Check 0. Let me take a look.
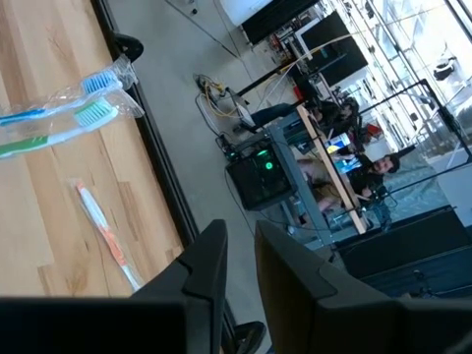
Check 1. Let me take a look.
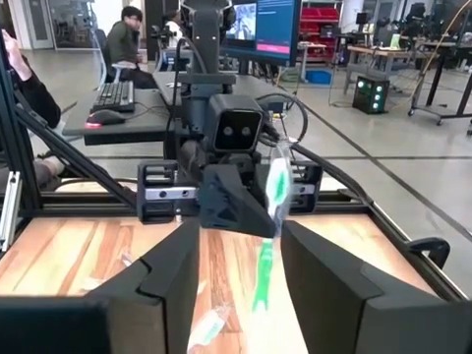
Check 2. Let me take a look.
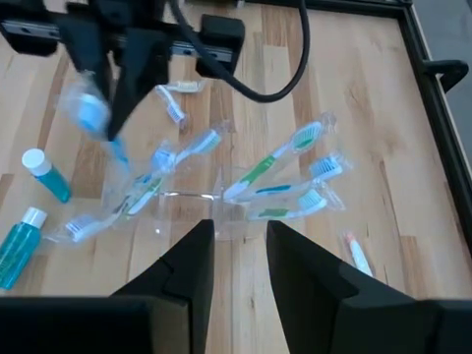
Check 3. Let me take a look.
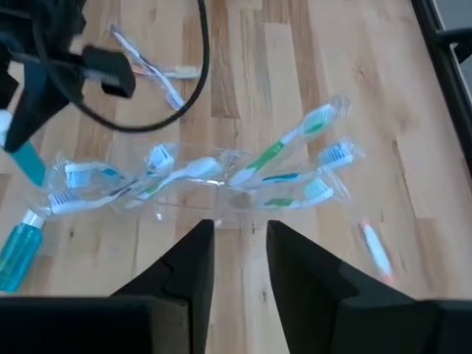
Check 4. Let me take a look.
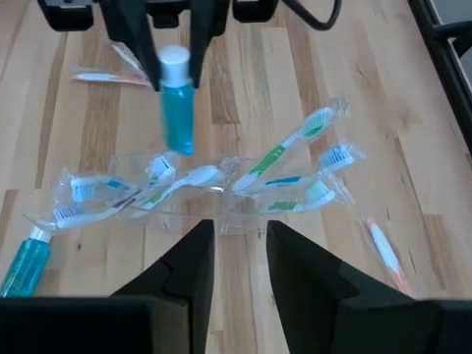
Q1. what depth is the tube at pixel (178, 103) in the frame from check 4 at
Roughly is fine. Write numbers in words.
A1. Nine inches

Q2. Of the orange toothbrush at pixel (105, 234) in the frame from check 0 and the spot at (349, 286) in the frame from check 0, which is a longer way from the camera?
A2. The orange toothbrush at pixel (105, 234) in the frame from check 0

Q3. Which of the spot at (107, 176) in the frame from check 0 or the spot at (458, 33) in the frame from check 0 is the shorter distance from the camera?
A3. The spot at (107, 176) in the frame from check 0

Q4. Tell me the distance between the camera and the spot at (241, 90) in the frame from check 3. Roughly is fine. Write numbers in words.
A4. Eighteen inches

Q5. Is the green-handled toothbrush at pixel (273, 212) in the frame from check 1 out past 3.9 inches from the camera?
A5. Yes

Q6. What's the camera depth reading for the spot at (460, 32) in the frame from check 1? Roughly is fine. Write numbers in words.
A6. One hundred sixty-four inches

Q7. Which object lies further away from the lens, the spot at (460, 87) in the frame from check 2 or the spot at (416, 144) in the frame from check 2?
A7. The spot at (460, 87) in the frame from check 2

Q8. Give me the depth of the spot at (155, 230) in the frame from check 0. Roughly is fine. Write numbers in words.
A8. Nineteen inches

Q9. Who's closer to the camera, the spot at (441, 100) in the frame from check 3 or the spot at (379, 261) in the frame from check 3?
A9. The spot at (379, 261) in the frame from check 3

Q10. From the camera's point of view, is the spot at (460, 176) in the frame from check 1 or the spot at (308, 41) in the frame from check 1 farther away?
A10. The spot at (308, 41) in the frame from check 1

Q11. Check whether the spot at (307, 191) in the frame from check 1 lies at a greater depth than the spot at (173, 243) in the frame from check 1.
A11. Yes

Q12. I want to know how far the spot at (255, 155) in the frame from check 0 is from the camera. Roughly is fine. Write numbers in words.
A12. One hundred ten inches

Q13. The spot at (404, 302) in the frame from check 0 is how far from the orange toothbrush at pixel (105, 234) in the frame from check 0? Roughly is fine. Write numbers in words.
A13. Sixteen inches

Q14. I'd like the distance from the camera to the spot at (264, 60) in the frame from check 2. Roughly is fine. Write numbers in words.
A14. Twenty-one inches

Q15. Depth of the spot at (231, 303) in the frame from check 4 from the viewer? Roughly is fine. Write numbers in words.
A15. Fourteen inches

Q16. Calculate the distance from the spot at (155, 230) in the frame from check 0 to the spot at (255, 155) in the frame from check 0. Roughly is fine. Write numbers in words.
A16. Ninety-three inches

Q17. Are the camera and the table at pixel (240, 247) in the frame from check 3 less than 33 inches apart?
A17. Yes

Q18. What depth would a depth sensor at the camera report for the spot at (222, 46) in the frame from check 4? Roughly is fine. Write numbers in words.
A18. Twenty inches

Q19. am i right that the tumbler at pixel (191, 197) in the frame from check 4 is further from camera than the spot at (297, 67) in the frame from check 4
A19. No

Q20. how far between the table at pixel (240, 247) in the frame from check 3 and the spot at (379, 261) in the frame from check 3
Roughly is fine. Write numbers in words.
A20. Seven inches

